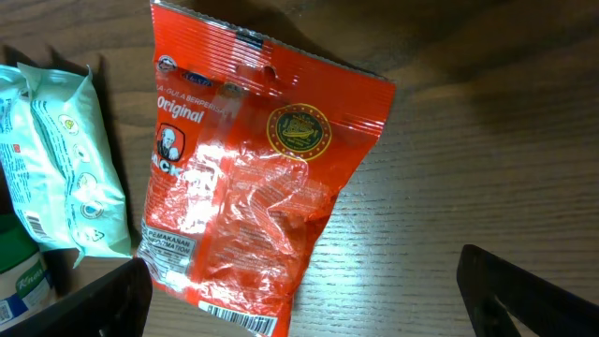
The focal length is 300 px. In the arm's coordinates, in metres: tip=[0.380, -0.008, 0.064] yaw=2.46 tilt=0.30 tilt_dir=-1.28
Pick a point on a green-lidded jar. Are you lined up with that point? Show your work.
Green-lidded jar: at (28, 295)
Where the gripper would land: (325, 209)
Gap right in the picture ≈ -0.208 m
Gap up in the picture ≈ -0.085 m
Picture right, in the arm's axes = (cos(yaw), sin(yaw)) = (cos(2.46), sin(2.46)) = (-0.777, 0.630)
Picture up, in the arm's axes = (-sin(yaw), cos(yaw)) = (-0.630, -0.777)
Move = gap right · picture right + gap up · picture up = -0.208 · (-0.777, 0.630) + (-0.085) · (-0.630, -0.777) = (0.215, -0.065) m
New position = tip + move = (0.380, -0.008) + (0.215, -0.065) = (0.595, -0.073) m
Distance to move = √(0.215² + (-0.065)²) = 0.225 m
Lined up (within 0.02 m)? 0.225 ≥ 0.02, so no
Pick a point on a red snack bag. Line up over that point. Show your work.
Red snack bag: at (273, 115)
Where the gripper would land: (325, 209)
Gap right in the picture ≈ -0.024 m
Gap up in the picture ≈ 0.045 m
Picture right, in the arm's axes = (cos(yaw), sin(yaw)) = (cos(2.46), sin(2.46)) = (-0.777, 0.630)
Picture up, in the arm's axes = (-sin(yaw), cos(yaw)) = (-0.630, -0.777)
Move = gap right · picture right + gap up · picture up = -0.024 · (-0.777, 0.630) + 0.045 · (-0.630, -0.777) = (-0.010, -0.050) m
New position = tip + move = (0.380, -0.008) + (-0.010, -0.050) = (0.370, -0.058) m
Distance to move = √((-0.010)² + (-0.050)²) = 0.051 m
Lined up before the move (within 0.02 m)? 0.051 ≥ 0.02, so no
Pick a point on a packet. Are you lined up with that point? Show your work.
Packet: at (67, 197)
Where the gripper would land: (325, 209)
Gap right in the picture ≈ -0.164 m
Gap up in the picture ≈ -0.009 m (as if seen from straight overhead; perspective puts the point's pixel above the landing spot)
Picture right, in the arm's axes = (cos(yaw), sin(yaw)) = (cos(2.46), sin(2.46)) = (-0.777, 0.630)
Picture up, in the arm's axes = (-sin(yaw), cos(yaw)) = (-0.630, -0.777)
Move = gap right · picture right + gap up · picture up = -0.164 · (-0.777, 0.630) + (-0.009) · (-0.630, -0.777) = (0.133, -0.096) m
New position = tip + move = (0.380, -0.008) + (0.133, -0.096) = (0.513, -0.104) m
Distance to move = √(0.133² + (-0.096)²) = 0.164 m
Lined up (within 0.02 m)? 0.164 ≥ 0.02, so no
